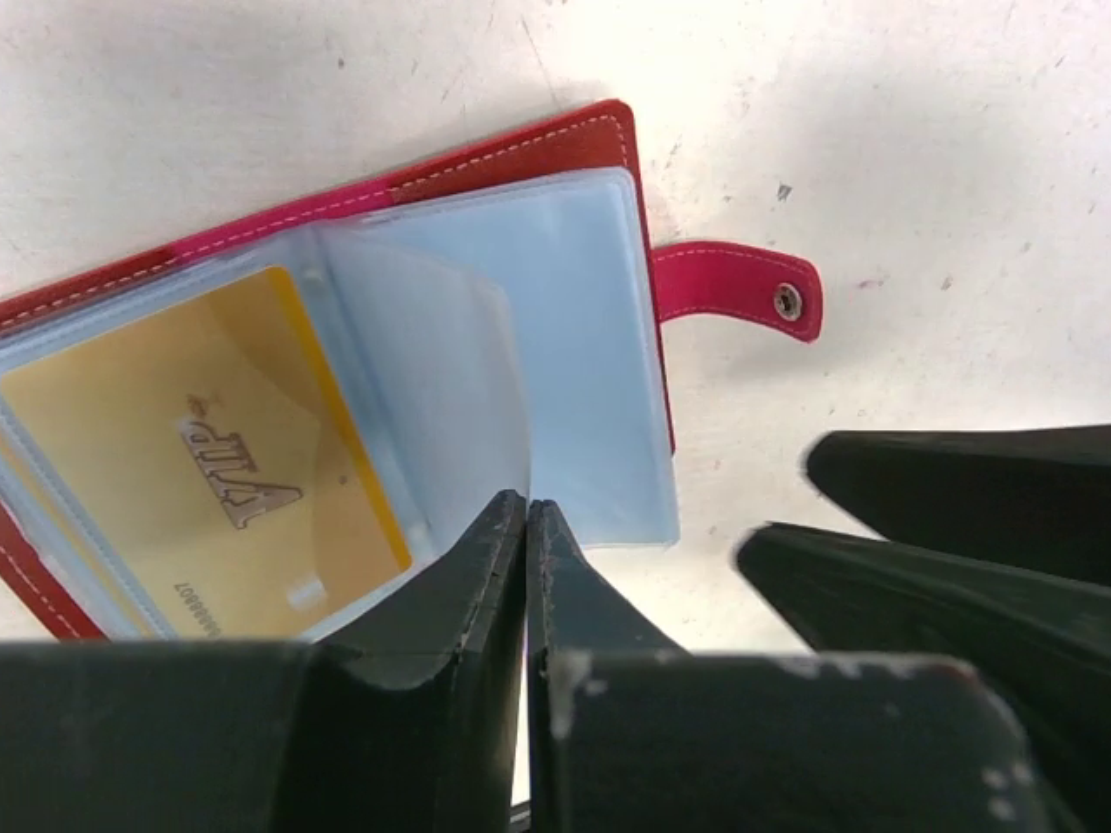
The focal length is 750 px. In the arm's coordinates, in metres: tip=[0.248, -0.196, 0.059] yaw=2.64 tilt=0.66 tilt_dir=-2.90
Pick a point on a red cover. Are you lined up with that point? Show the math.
Red cover: at (723, 278)
Spot straight below the gripper: (464, 444)
Gap right in the picture ≈ 0.085 m
Gap up in the picture ≈ 0.025 m
Picture right, in the arm's axes = (cos(yaw), sin(yaw)) = (cos(2.64), sin(2.64)) = (-0.877, 0.481)
Picture up, in the arm's axes = (-sin(yaw), cos(yaw)) = (-0.481, -0.877)
Move = gap right × picture right + gap up × picture up = 0.085 × (-0.877, 0.481) + 0.025 × (-0.481, -0.877) = (-0.087, 0.019) m
New position = tip + move = (0.248, -0.196) + (-0.087, 0.019) = (0.161, -0.177) m
Length of the move = √((-0.087)² + 0.019²) = 0.089 m
Lined up (within 0.02 m)? 0.089 ≥ 0.02, so no
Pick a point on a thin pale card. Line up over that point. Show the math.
Thin pale card: at (186, 420)
Spot straight below the gripper: (464, 444)
Gap right in the picture ≈ -0.056 m
Gap up in the picture ≈ 0.013 m
Picture right, in the arm's axes = (cos(yaw), sin(yaw)) = (cos(2.64), sin(2.64)) = (-0.877, 0.481)
Picture up, in the arm's axes = (-sin(yaw), cos(yaw)) = (-0.481, -0.877)
Move = gap right × picture right + gap up × picture up = -0.056 × (-0.877, 0.481) + 0.013 × (-0.481, -0.877) = (0.043, -0.038) m
New position = tip + move = (0.248, -0.196) + (0.043, -0.038) = (0.291, -0.234) m
Length of the move = √(0.043² + (-0.038)²) = 0.057 m
Lined up to begin with (within 0.02 m)? 0.057 ≥ 0.02, so no
